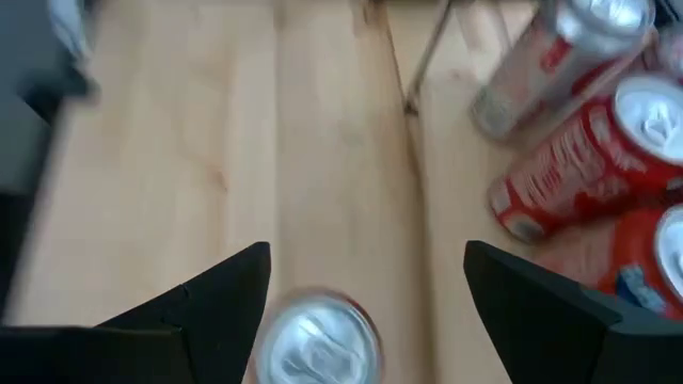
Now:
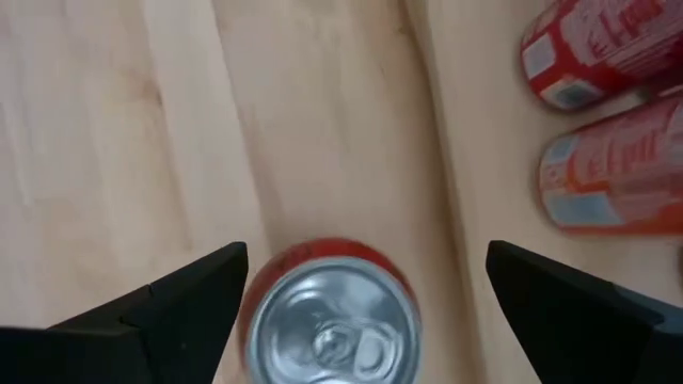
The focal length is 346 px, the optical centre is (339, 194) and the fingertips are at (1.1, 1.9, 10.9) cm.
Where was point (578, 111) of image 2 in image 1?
[532, 242]
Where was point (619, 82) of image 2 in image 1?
[551, 222]
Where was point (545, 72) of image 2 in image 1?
[506, 211]
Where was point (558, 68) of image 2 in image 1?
[513, 209]
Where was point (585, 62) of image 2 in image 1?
[528, 206]
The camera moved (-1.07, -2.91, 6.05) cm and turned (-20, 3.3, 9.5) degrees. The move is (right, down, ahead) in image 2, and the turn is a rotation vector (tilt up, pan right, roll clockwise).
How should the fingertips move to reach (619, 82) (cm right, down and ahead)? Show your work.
Same point in image 1: (551, 222)
Lens distortion: small
With the camera's turn undone = (551, 222) rotated by (20, -3.3, -9.5) degrees = (526, 65)
Disparity in x = 526 - 619 = -93 px
Pixels from centre = 526 - 339 = 187 px
Depth = (focal length * move right - pixels from centre * move ahead) / disparity = (346 * (-1.07) - 187 * 6.05) / (-93) = (-370.22 - 1131.35) / (-93) = -1501.57 / (-93) = 16.1 cm
Right of the camera ~ 13.2 cm
Down from the camera ~ -5.3 cm
From the fingertips = (right, down, depth) - fingertips = (13.2, -5.3, 16.1) - (1.1, 1.9, 10.9) = (12.1, -7.2, 5.2) cm
Would the fingertips close on that exact spot? no
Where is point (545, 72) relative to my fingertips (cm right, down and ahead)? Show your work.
Same point in image 1: (506, 211)
Lens distortion: small
With the camera's turn undone = (506, 211) rotated by (20, -3.3, -9.5) degrees = (481, 61)
Disparity in x = 481 - 545 = -64 px
Pixels from centre = 481 - 339 = 142 px
Depth = (focal length * move right - pixels from centre * move ahead) / disparity = (346 * (-1.07) - 142 * 6.05) / (-64) = (-370.22 - 859.1) / (-64) = -1229.32 / (-64) = 19.2 cm
Right of the camera ~ 11.6 cm
Down from the camera ~ -6.9 cm
From the fingertips = (right, down, depth) - fingertips = (11.6, -6.9, 19.2) - (1.1, 1.9, 10.9) = (10.5, -8.8, 8.3) cm
Would the fingertips close on that exact spot? no
